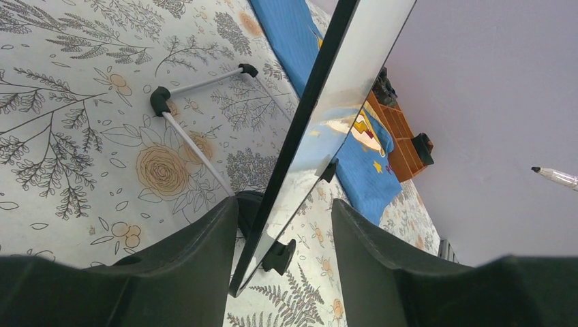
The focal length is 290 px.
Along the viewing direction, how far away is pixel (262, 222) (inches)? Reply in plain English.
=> From where the picture was taken, pixel (262, 222) is about 5.4 in away.
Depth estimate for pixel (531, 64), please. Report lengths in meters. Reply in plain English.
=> From where the picture was taken, pixel (531, 64) is about 0.705 m away.
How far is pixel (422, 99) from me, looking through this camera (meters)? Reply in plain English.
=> The distance between the lens and pixel (422, 99) is 0.834 m.
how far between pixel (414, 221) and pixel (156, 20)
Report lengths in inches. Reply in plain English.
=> The distance separating pixel (414, 221) and pixel (156, 20) is roughly 24.5 in.
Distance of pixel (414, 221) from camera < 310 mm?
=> No
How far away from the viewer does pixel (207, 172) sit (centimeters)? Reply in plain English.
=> Pixel (207, 172) is at a depth of 23.8 cm.
